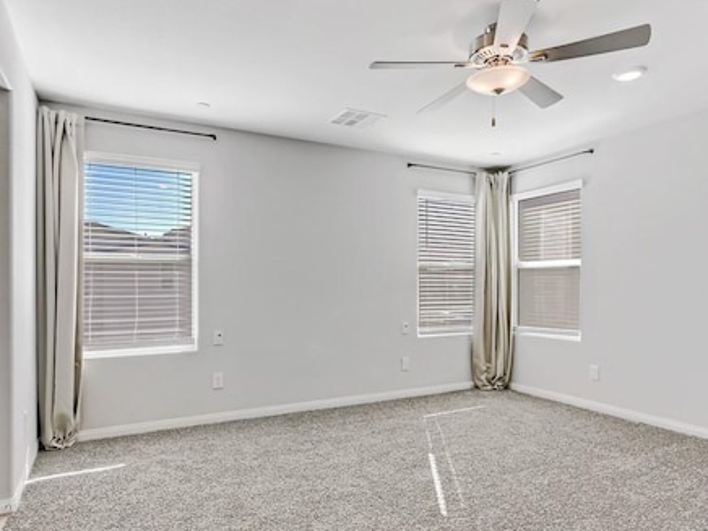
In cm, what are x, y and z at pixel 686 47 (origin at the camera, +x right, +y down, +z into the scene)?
(183, -120, 284)

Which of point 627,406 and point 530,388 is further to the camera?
point 530,388

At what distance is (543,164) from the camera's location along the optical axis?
524 cm

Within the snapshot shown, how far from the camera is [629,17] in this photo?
2.52m

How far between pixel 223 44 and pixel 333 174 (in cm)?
207

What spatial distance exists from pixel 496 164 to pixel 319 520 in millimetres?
4291

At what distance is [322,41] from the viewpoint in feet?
9.22

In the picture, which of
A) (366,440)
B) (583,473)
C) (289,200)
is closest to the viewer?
(583,473)

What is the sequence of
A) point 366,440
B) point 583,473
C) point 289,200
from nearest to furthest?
1. point 583,473
2. point 366,440
3. point 289,200

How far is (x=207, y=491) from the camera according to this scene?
2.81 m

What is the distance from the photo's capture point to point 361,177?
4984 mm

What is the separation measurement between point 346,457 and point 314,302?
1.64 meters

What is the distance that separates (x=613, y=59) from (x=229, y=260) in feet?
10.1

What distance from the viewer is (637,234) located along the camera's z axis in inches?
169

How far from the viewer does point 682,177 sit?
396cm

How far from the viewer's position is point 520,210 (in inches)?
219

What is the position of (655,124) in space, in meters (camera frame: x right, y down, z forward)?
(2.45, -1.14, 4.15)

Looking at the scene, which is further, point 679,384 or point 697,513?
point 679,384

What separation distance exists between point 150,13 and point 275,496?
2546 mm

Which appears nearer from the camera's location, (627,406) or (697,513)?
(697,513)

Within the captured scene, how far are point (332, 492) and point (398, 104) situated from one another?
2.65 m

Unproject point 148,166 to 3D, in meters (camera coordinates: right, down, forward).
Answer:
(-1.61, -0.77, 4.08)

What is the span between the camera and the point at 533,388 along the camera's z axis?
521 centimetres
